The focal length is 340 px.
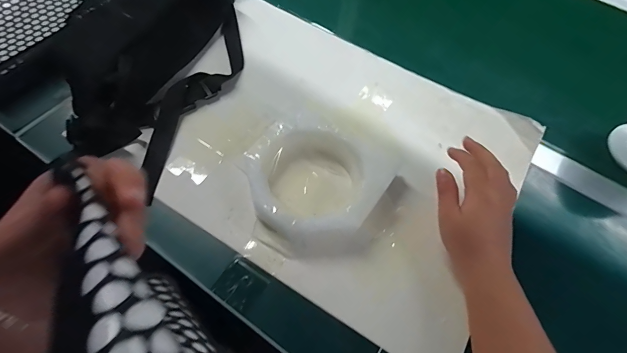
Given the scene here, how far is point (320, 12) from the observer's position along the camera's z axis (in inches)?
41.09

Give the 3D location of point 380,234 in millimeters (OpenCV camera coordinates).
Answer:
(73, 63, 375)

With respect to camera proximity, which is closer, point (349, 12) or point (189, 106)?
point (189, 106)

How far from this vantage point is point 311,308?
341 millimetres

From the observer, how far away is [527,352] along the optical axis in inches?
11.27

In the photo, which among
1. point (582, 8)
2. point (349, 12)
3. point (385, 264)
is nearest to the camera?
point (385, 264)

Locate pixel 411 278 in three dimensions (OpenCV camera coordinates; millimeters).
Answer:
(102, 106, 359)

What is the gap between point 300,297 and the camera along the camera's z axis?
0.344m

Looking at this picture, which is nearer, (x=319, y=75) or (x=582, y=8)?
(x=319, y=75)

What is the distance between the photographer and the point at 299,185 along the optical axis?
0.401 metres

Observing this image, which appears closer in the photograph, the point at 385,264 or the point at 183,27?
the point at 385,264

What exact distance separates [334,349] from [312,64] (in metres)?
0.371

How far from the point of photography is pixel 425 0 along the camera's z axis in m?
0.938

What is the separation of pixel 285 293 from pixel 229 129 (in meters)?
0.209

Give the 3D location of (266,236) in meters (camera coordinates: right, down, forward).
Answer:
(-0.048, 0.062, 0.355)

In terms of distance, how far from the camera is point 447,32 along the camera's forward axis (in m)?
0.967

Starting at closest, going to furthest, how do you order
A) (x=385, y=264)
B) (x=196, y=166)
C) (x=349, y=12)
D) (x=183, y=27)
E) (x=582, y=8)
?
(x=385, y=264)
(x=196, y=166)
(x=183, y=27)
(x=582, y=8)
(x=349, y=12)

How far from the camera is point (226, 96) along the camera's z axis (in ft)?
1.478

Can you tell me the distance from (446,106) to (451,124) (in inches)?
1.23

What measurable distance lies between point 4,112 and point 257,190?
36.2 cm

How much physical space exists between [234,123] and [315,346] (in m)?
0.270

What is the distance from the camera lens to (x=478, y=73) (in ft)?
3.212

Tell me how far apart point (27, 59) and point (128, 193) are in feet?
1.333
